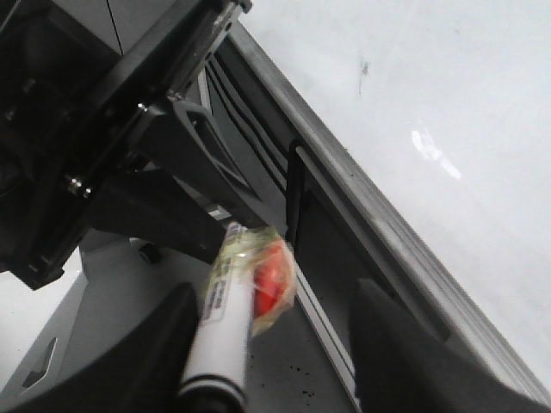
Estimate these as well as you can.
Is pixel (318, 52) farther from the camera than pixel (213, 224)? Yes.
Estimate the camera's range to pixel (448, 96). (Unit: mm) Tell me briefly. 290 millimeters.
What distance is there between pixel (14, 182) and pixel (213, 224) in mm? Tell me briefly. Best guess: 91 millimeters.
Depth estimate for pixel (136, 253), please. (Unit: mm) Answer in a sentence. It's 1347 millimeters away.
